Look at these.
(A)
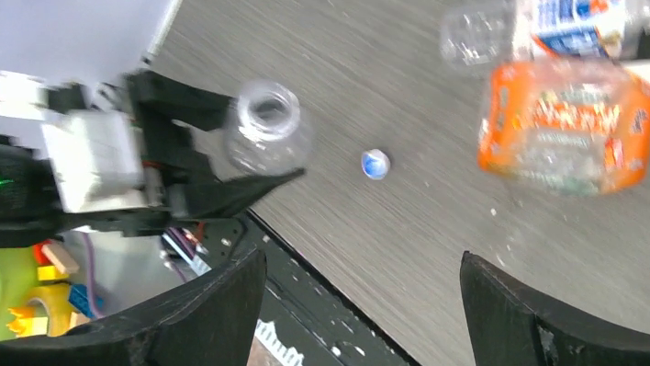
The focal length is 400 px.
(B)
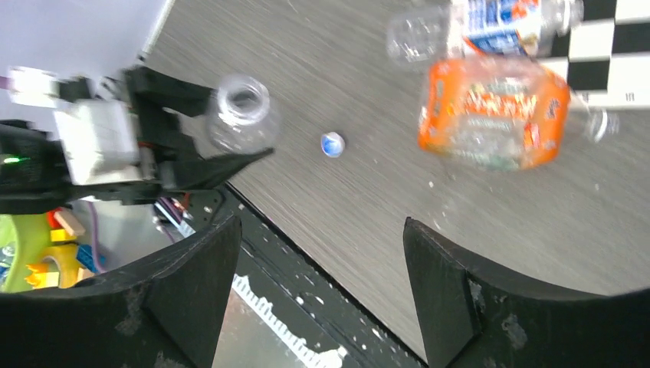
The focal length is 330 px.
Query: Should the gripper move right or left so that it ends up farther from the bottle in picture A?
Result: Left
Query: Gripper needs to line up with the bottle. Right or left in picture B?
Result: Right
